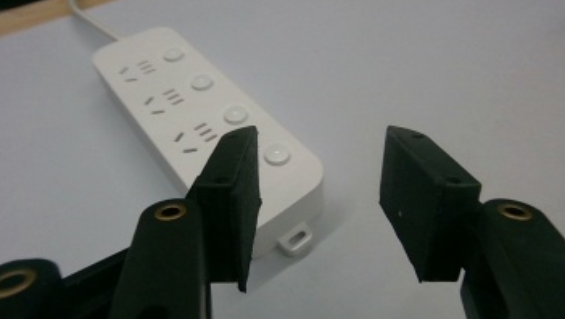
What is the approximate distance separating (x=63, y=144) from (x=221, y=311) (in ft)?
0.57

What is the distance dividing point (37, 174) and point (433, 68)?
1.026 feet

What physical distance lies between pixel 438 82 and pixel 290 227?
184 millimetres

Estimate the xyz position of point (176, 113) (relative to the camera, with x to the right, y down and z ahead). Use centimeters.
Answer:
(-6.8, -2.9, 22.7)

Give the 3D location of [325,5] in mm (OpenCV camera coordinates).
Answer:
(47, -163, 373)

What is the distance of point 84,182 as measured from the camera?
9.14 inches

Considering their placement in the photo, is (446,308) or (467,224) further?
(446,308)

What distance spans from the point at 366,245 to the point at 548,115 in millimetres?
185

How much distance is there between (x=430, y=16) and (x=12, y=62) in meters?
0.40

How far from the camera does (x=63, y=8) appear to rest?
0.39m

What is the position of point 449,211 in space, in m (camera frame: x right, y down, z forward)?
(0.038, 0.012, 0.077)

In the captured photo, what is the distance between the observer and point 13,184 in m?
0.23

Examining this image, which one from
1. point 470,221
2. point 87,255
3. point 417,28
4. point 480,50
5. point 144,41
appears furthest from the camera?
point 417,28

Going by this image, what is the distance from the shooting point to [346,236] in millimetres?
201

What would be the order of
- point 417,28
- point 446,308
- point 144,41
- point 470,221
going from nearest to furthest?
point 470,221, point 446,308, point 144,41, point 417,28

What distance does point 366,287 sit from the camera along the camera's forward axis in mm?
181

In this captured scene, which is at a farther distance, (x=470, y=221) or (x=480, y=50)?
(x=480, y=50)

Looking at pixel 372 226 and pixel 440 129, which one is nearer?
pixel 372 226

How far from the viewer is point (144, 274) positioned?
6.1 cm

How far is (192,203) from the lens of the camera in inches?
3.18

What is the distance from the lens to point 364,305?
0.577ft

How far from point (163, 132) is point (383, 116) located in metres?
0.16

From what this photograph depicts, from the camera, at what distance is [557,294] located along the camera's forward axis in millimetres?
52
